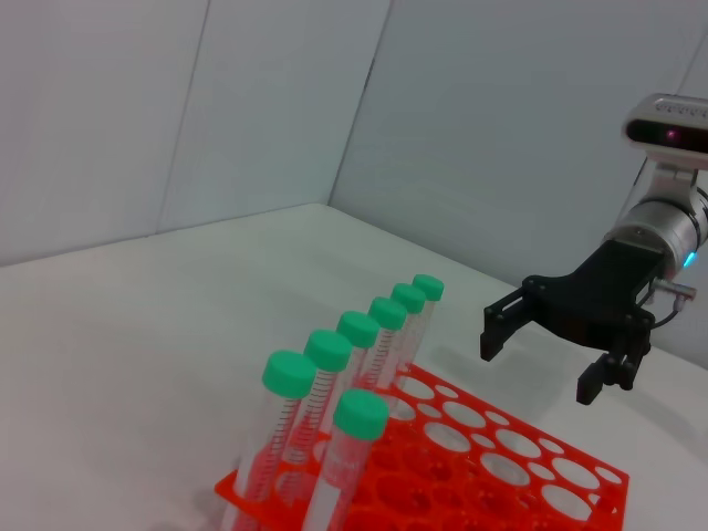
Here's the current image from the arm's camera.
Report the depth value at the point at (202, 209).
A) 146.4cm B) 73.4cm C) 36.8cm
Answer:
B)
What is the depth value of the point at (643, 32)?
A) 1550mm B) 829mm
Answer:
B)
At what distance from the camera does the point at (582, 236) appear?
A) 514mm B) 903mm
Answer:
B)
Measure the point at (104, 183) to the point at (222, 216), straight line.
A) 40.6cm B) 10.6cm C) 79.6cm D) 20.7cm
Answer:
D)
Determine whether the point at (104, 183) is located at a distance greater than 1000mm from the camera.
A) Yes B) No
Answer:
B)
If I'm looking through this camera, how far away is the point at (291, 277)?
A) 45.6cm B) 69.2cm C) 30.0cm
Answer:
B)
